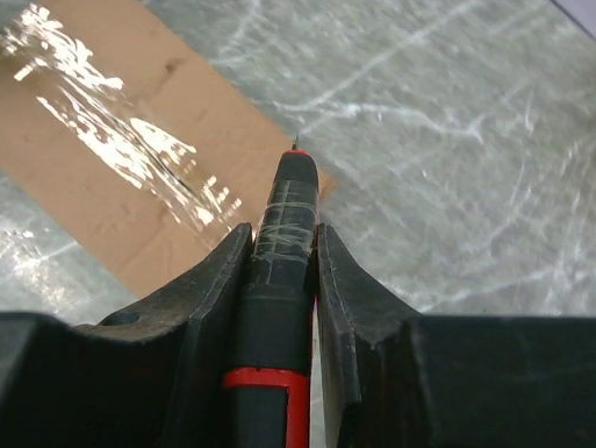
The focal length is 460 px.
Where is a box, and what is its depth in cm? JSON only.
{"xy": [101, 114], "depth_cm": 33.9}
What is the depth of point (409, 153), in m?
0.484
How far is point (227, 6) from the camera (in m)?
0.478
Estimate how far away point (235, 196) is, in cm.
34.4
